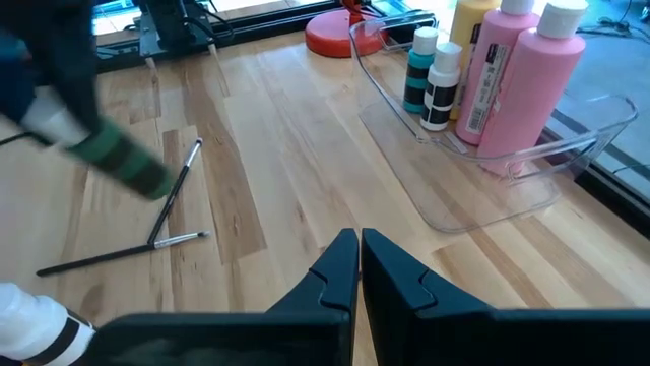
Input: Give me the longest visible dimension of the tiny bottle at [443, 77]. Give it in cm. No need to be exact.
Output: 10 centimeters
